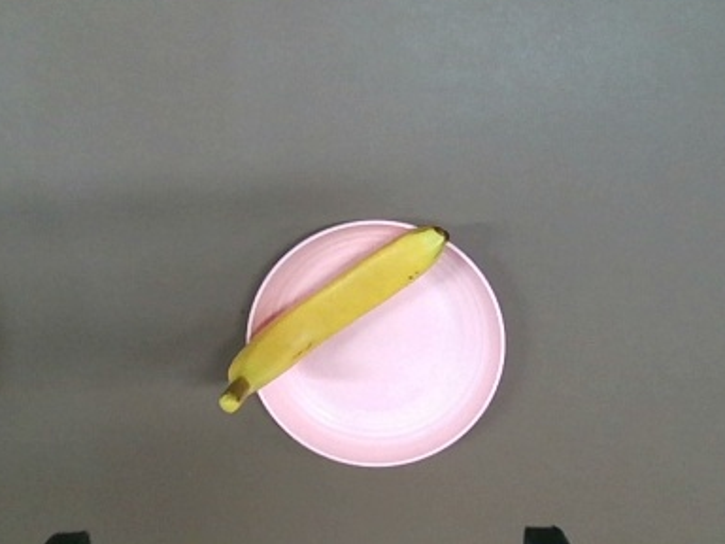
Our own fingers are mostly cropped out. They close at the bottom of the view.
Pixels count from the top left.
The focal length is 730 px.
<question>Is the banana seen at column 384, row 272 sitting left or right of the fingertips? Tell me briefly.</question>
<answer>Should be right.</answer>
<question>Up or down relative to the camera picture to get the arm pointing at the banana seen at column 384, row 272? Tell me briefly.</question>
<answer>In the picture, up.</answer>
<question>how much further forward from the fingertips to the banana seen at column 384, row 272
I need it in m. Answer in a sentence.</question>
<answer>That'd be 0.356 m.</answer>
